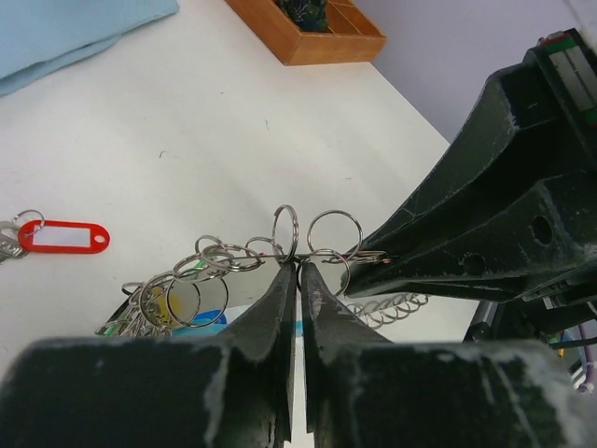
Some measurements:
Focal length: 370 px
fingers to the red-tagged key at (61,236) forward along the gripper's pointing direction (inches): 2.2
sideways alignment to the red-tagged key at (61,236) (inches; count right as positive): -5.8
